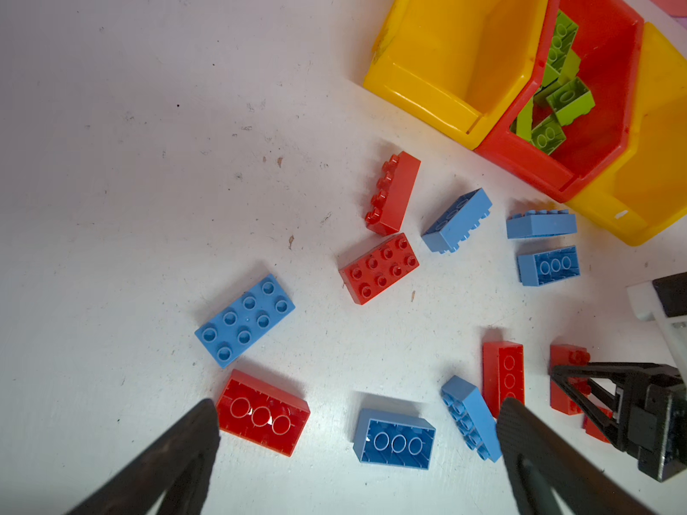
(1) How far is the spot at pixel x=240, y=167 from me, looking through this camera? Roughly is fine. Tell me briefly.
Solution: Looks like 24 cm.
(2) what is distance of the spot at pixel x=266, y=494 to the camera
Roughly is fine. Tell me briefly.
Solution: It's roughly 23 cm from the lens.
(3) How much farther from the camera is the spot at pixel x=682, y=495 than the spot at pixel x=201, y=56? Roughly is fine. Tell me briefly.
Solution: Depth difference is 13 cm.
(4) Which one is closer up, the spot at pixel x=591, y=343 or the spot at pixel x=234, y=325? Tell me briefly.
Solution: The nearer one is the spot at pixel x=234, y=325.
(5) Less than 10 cm from the camera: is that where the spot at pixel x=653, y=57 is?
Solution: no
(6) Estimate the real-world distance between the spot at pixel x=653, y=57 and the spot at pixel x=240, y=167. Roughly is fine. Tell me briefly.
Solution: Close to 44 cm.
